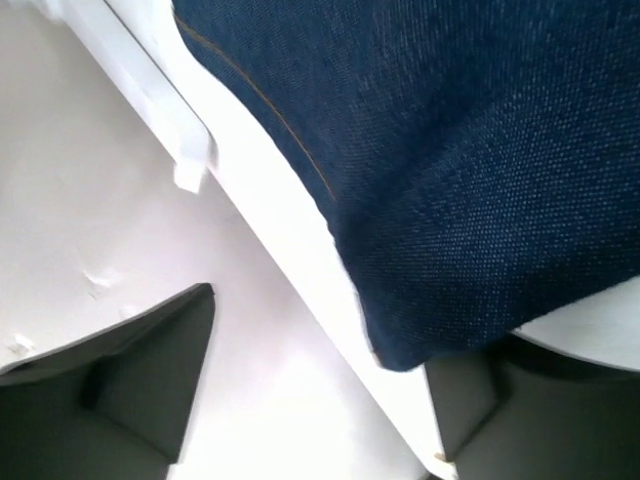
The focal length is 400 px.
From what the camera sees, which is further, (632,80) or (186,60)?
(186,60)

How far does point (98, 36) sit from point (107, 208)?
119 mm

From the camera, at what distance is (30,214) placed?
0.289 meters

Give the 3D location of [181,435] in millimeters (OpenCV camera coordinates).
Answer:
(-40, 56, 114)

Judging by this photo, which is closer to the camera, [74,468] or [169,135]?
[74,468]

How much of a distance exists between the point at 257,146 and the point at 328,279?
0.083 meters

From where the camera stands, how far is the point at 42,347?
27.1 cm

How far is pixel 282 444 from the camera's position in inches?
12.13

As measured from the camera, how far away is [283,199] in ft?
0.709

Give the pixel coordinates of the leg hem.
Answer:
[456,181]

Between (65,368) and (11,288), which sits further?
(11,288)

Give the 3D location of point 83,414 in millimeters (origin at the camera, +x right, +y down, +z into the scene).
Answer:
(-41, 30, 69)

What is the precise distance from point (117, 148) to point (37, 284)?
0.386 feet

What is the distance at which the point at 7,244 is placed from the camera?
280mm

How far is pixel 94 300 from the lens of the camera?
0.946ft

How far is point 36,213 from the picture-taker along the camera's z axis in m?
0.291

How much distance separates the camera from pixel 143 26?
0.770 feet

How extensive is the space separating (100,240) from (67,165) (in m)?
0.064
